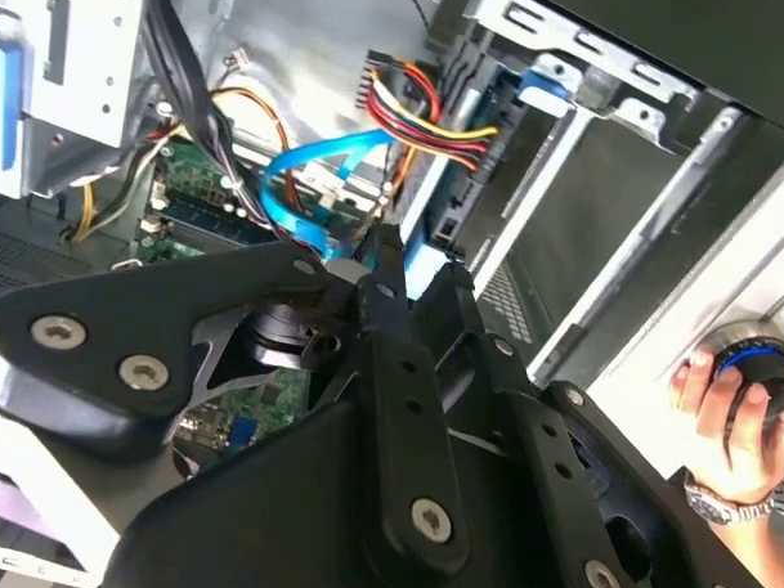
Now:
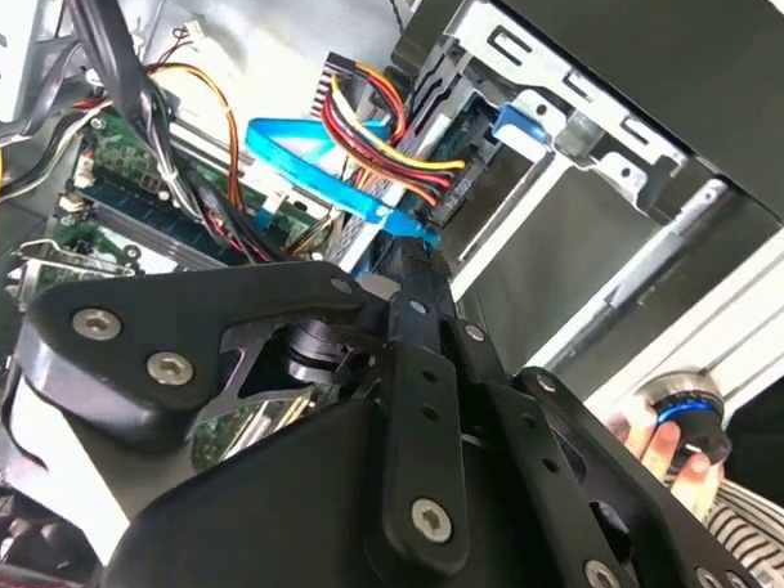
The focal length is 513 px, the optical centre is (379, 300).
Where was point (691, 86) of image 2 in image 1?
[691, 26]
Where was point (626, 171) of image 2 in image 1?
[644, 114]
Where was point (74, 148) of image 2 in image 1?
[148, 176]
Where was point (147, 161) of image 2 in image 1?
[211, 179]
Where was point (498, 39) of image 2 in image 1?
[512, 13]
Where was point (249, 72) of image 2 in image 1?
[292, 87]
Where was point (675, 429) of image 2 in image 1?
[736, 373]
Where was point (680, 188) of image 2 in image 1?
[696, 120]
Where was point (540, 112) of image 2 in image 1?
[558, 72]
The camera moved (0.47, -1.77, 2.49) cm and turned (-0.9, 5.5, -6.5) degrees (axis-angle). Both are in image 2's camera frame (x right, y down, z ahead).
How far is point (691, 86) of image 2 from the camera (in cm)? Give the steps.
Match in image 1: (691, 26)
Lens distortion: small
Without the rotation = (691, 26) rotated by (0.9, -5.5, 6.5) degrees = (657, 63)
Disparity in x = 657 - 691 = -34 px
Pixels from centre = 657 - 379 = 278 px
Depth = (focal length · move right - pixels from centre · move ahead) / disparity = (513 · 0.47 - 278 · 2.49) / (-34) = (241.11 - 692.22) / (-34) = -451.11 / (-34) = 13.3 cm
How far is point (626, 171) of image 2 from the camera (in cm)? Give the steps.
Match in image 1: (644, 114)
Lens distortion: small
Without the rotation = (644, 114) rotated by (0.9, -5.5, 6.5) degrees = (604, 141)
Disparity in y = 141 - 171 = -30 px
Pixels from centre = 141 - 300 = -159 px
Depth = (focal length · move down - pixels from centre · move ahead) / disparity = (513 · (-1.77) - (-159) · 2.49) / (-30) = (-908.01 - (-395.91)) / (-30) = -512.1 / (-30) = 17.1 cm
